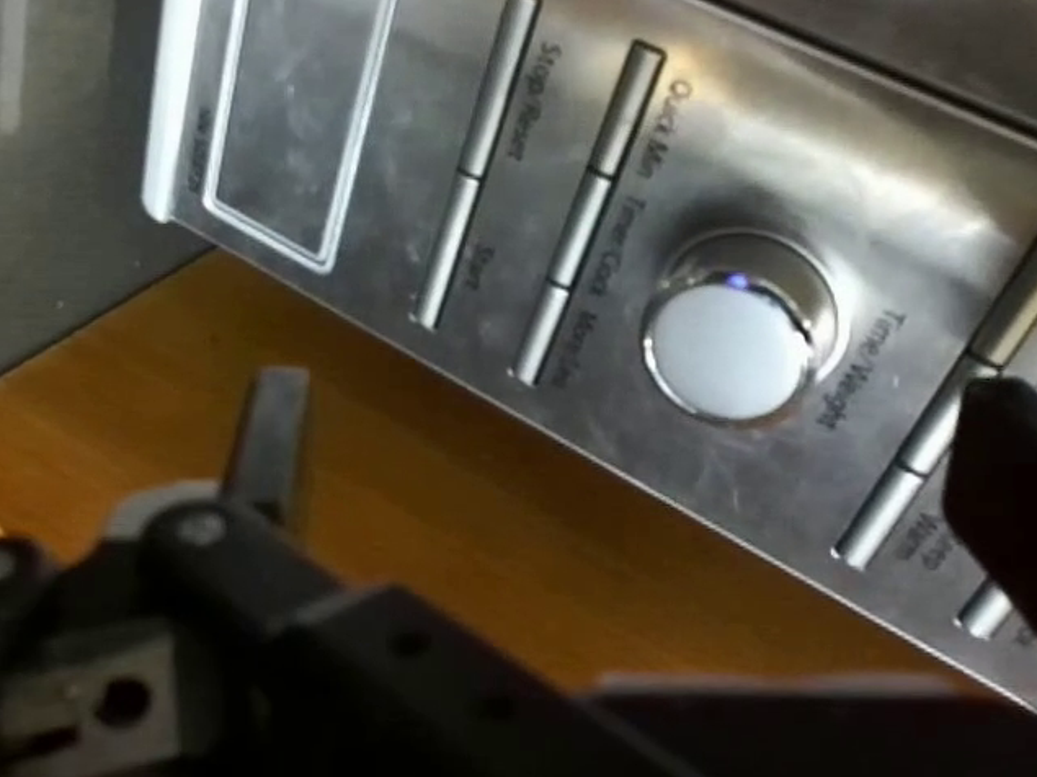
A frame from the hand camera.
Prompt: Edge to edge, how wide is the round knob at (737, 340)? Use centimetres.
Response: 3.0 cm

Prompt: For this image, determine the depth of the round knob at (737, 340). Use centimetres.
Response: 17.8 cm

